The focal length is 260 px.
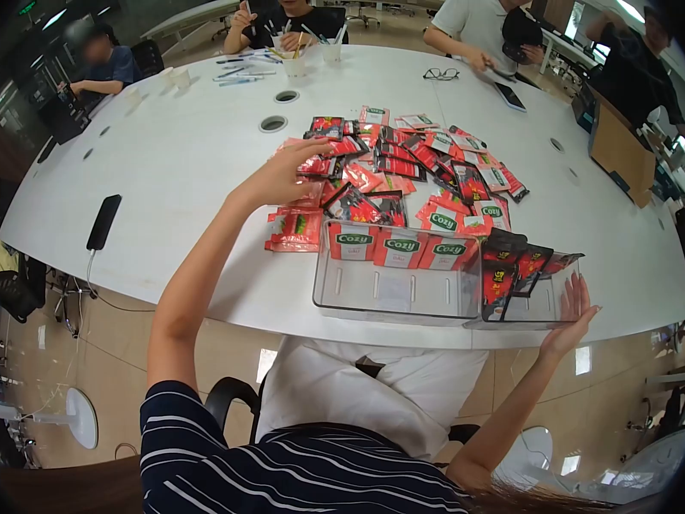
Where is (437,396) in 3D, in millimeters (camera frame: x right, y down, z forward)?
(209, 302, 488)

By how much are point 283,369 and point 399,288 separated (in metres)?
0.309

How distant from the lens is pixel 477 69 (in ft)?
2.097

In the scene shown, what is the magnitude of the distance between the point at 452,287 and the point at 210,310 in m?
0.364

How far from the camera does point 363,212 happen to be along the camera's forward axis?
1.326ft

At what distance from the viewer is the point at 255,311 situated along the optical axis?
0.352 metres

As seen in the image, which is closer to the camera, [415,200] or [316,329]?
[316,329]

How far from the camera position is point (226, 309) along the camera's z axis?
0.352 m

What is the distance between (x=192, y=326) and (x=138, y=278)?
0.192 meters

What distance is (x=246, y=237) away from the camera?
403mm

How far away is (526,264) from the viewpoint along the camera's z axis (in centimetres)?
32.4

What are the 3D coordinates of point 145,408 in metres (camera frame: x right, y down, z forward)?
(-0.198, 0.156, 0.176)

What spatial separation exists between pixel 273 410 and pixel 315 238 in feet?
1.164

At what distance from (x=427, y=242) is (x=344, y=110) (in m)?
0.397

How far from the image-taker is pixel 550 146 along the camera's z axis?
0.624 m

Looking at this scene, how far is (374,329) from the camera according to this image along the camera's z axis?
349mm

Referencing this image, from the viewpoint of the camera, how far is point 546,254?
311 millimetres

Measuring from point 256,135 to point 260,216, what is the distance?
0.720 feet

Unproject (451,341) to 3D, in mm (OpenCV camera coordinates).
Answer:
(158, 121, 342)

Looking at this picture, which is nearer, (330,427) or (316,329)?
(316,329)

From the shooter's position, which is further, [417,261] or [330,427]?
[330,427]
